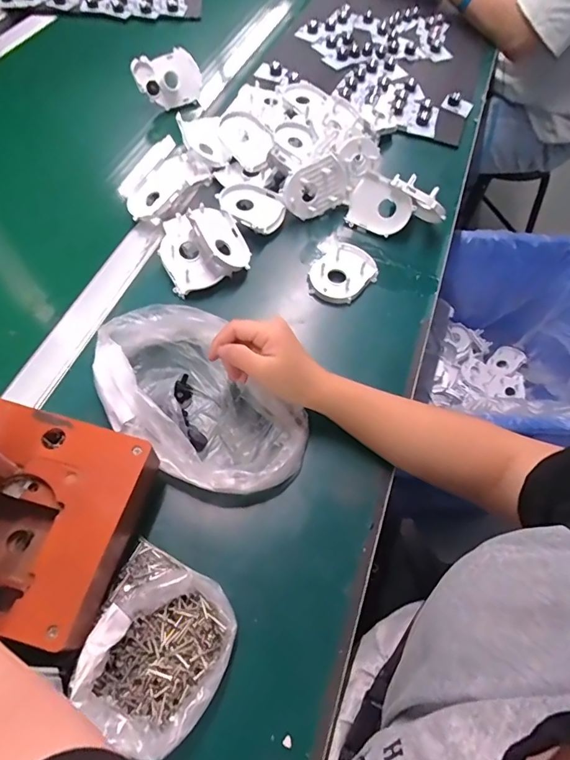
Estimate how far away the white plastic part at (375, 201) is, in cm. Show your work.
Edge pixels: (350, 194), (411, 217)
Actual size ≈ 8.6 cm
Size in pixels = √((411 − 350)² + (217 − 194)²) = 65 px
Focal length ≈ 440 px
Distance = focal length × actual size / size in pixels = 440 × 8.6 / 65 = 58.2 cm
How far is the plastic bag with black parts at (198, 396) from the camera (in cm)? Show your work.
Edge pixels: (118, 316), (271, 489)
Actual size ≈ 22.2 cm
Size in pixels = √((271 − 118)² + (489 − 316)²) = 231 px
Distance = focal length × actual size / size in pixels = 440 × 22.2 / 231 = 42.3 cm
